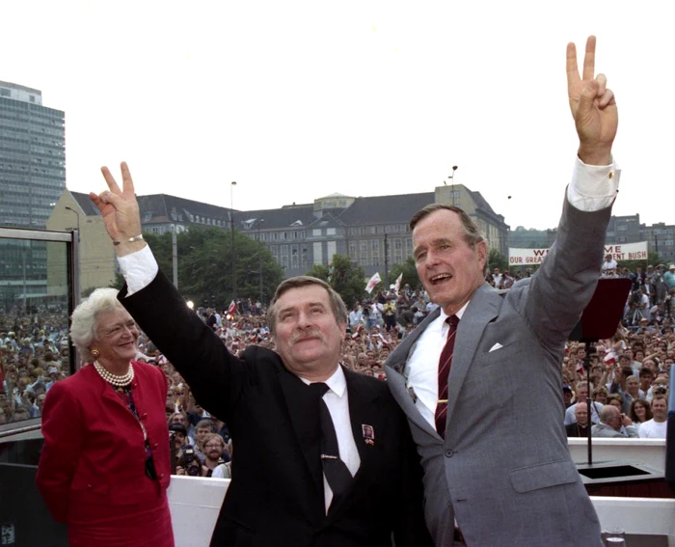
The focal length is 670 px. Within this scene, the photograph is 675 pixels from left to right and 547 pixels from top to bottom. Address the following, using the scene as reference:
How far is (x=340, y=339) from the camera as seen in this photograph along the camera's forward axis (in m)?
2.51

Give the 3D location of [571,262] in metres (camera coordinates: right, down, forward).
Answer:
(0.72, -0.03, 2.07)

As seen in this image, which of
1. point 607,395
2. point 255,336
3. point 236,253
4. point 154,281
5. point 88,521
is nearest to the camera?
point 154,281

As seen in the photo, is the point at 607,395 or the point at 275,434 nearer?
the point at 275,434

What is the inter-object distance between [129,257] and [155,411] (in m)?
1.36

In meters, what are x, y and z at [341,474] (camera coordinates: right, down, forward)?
(0.01, 0.67, 2.24)

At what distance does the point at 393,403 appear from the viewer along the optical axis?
252cm

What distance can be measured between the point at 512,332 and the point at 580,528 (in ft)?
2.19

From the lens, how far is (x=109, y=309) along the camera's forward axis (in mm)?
3271

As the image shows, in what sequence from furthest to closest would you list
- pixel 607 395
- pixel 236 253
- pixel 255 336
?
pixel 236 253 → pixel 255 336 → pixel 607 395

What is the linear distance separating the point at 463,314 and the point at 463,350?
6.9 inches

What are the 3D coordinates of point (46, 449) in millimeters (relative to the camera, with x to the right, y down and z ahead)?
(-1289, 778, 2980)

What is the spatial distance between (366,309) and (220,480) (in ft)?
76.0

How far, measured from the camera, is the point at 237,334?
24562 millimetres

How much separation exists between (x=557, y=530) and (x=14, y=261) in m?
2.99

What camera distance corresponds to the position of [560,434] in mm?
2293

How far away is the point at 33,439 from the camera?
12.8 ft

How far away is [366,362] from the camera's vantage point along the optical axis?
1249 cm

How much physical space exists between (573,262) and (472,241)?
1.83 feet

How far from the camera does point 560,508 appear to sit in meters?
2.18

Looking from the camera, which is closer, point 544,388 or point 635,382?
point 544,388

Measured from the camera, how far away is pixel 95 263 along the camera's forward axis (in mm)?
60156

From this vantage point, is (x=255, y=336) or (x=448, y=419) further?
(x=255, y=336)
